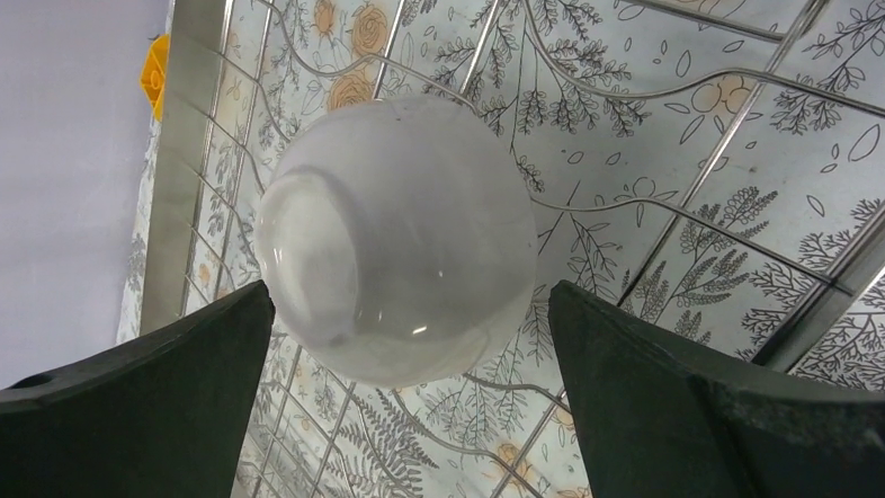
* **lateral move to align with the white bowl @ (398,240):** left: 0.003 m
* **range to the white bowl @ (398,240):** 0.136 m
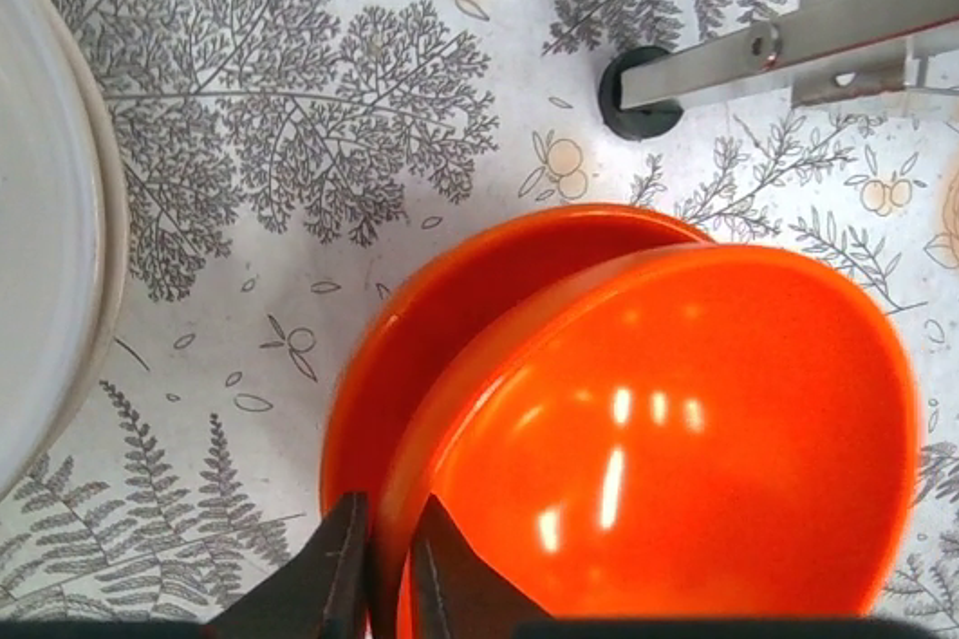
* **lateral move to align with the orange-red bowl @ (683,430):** right: 0.063 m
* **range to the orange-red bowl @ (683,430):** 0.170 m
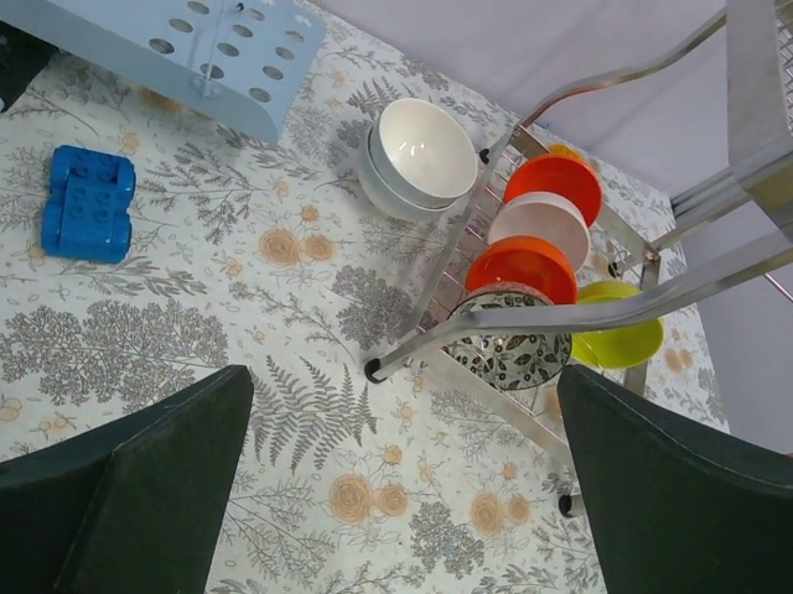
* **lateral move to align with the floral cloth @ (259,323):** left: 0.135 m
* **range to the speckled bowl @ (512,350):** 0.536 m
